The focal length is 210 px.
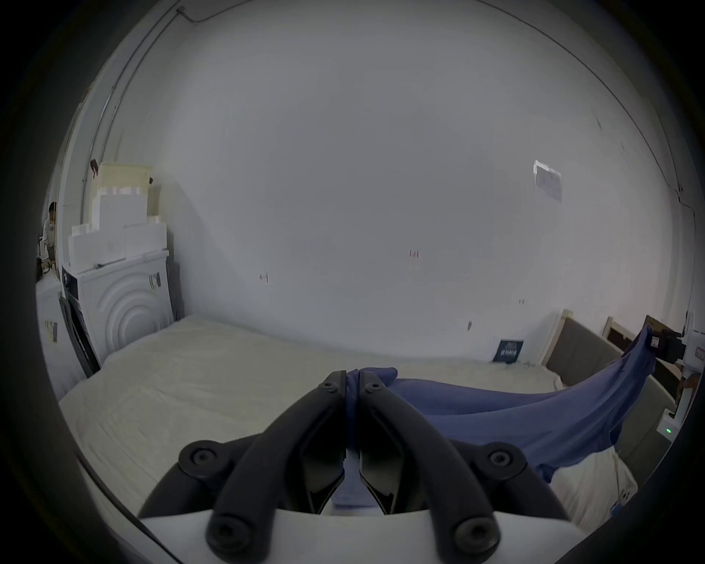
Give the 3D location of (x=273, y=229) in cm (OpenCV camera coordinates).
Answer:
(-35.0, -23.3, 85.0)

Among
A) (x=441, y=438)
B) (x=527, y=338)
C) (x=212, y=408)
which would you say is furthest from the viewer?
(x=527, y=338)

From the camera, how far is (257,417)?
462 mm

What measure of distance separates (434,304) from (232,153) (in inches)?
46.79

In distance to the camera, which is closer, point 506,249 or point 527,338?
point 506,249

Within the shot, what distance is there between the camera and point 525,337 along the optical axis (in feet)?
2.81

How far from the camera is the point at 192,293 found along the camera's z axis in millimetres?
991

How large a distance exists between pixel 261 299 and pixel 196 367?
44.8 centimetres

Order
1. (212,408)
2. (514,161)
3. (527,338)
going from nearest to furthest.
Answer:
1. (212,408)
2. (514,161)
3. (527,338)

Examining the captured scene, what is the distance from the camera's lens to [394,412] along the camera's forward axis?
2.72 inches

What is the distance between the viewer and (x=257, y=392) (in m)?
0.56

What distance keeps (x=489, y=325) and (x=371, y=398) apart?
3.383ft

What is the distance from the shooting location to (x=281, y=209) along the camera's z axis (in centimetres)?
82.4

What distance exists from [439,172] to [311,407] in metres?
0.89

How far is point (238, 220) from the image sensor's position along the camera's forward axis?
855mm

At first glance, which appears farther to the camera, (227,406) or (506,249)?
(506,249)

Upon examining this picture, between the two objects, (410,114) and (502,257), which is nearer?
(410,114)

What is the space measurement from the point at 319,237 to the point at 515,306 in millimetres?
988

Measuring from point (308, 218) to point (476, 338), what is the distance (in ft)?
3.14

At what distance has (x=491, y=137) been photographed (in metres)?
0.64

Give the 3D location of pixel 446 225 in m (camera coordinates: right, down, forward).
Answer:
(0.380, -0.235, 0.773)

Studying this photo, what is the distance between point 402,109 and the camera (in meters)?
0.66

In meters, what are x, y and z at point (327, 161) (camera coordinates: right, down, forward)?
(-0.103, -0.498, 0.753)
